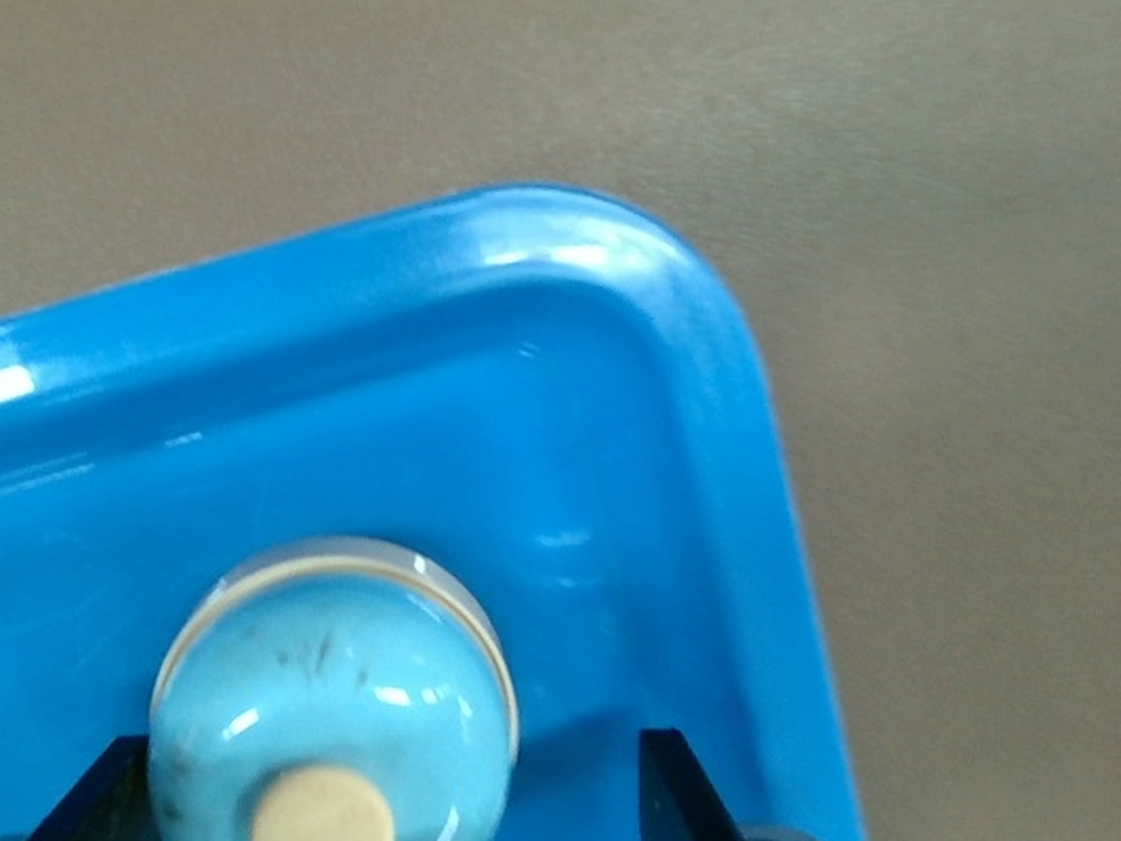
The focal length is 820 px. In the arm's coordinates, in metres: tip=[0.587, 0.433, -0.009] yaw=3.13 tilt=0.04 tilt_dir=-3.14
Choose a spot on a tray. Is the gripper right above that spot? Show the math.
Tray: pixel (505, 383)
Going straight down, the gripper lands at: (399, 747)
Gap right in the image ≈ 0.021 m
Gap up in the image ≈ 0.073 m
Image right, in the arm's axes = (cos(yaw), sin(yaw)) = (cos(3.13), sin(3.13)) = (-1.000, 0.012)
Image up, in the arm's axes = (-sin(yaw), cos(yaw)) = (-0.012, -1.000)
Move = gap right × image right + gap up × image up = 0.021 × (-1.000, 0.012) + 0.073 × (-0.012, -1.000) = (-0.022, -0.073) m
Goal = tip + move = (0.587, 0.433) + (-0.022, -0.073) = (0.565, 0.360) m
Length of the move = √((-0.022)² + (-0.073)²) = 0.076 m
Lined up (within 0.02 m)? 0.076 ≥ 0.02, so no
